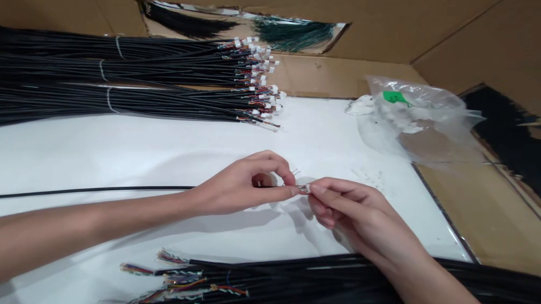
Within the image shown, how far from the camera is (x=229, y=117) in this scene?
0.261m

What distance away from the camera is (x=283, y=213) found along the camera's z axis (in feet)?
0.762

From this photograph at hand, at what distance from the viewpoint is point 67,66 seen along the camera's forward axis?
19.3cm

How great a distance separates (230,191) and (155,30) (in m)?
0.486

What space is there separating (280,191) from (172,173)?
14.1 cm

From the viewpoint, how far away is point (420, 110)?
1.339 ft

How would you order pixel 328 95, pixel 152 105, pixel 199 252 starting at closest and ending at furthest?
pixel 199 252
pixel 152 105
pixel 328 95

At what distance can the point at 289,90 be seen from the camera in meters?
0.353

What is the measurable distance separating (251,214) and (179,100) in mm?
231

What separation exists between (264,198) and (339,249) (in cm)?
14.4

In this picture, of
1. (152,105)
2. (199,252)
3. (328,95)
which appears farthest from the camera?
(328,95)

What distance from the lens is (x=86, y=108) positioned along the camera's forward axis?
7.00 inches

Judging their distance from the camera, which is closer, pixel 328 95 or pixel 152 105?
pixel 152 105

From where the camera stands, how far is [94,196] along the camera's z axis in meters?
0.156

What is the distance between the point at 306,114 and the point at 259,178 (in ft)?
0.648

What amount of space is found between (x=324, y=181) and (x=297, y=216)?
2.95 inches

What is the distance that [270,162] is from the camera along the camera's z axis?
190 millimetres

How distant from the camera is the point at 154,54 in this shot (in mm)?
250

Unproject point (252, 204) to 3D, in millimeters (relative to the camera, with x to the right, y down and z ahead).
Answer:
(-18, 67, 166)

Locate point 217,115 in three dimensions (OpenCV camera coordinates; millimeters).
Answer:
(-83, -76, 252)

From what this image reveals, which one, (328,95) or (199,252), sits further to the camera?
(328,95)

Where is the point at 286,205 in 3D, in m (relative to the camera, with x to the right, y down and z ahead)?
(0.018, 0.093, 0.240)

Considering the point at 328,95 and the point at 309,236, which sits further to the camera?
the point at 328,95
